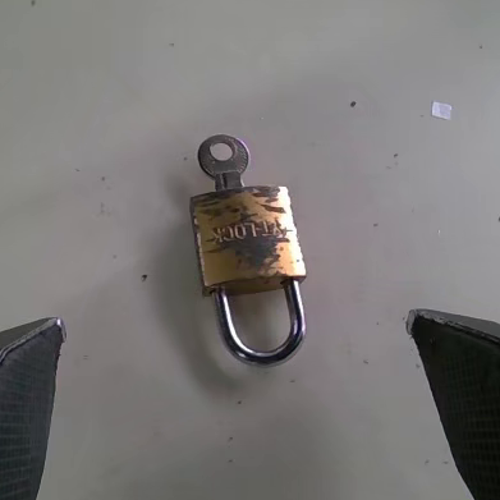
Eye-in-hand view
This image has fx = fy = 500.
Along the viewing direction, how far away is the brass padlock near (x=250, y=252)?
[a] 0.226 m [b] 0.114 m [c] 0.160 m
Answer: b
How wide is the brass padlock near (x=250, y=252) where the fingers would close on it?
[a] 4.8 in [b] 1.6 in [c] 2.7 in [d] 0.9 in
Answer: d
